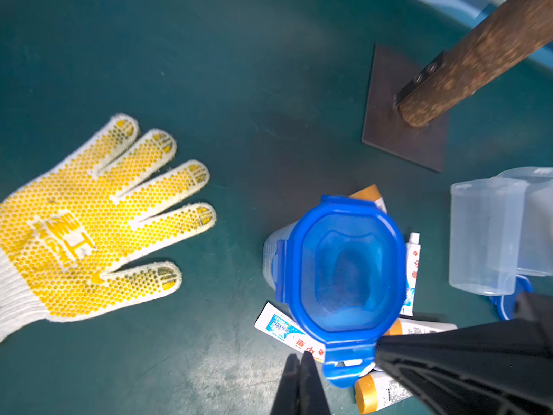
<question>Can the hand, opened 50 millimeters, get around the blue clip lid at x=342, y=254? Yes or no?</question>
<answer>no</answer>
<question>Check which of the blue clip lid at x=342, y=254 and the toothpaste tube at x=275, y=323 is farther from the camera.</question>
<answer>I think the toothpaste tube.</answer>
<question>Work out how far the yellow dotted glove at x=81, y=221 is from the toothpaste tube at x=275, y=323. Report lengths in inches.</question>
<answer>Just about 8.3 inches.</answer>
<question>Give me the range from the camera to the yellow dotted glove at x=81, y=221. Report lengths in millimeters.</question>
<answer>Approximately 216 millimeters.</answer>
